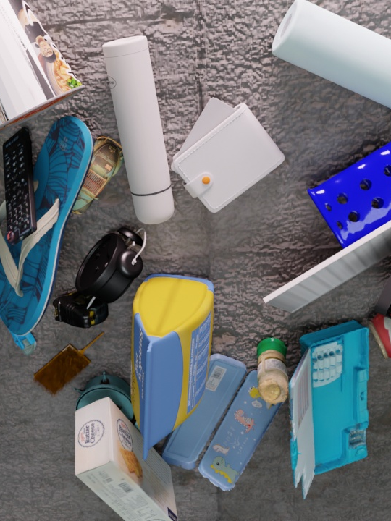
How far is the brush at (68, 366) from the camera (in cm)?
97.5
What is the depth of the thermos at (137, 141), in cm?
80.8
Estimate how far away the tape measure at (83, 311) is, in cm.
90.6
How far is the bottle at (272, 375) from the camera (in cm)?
89.6
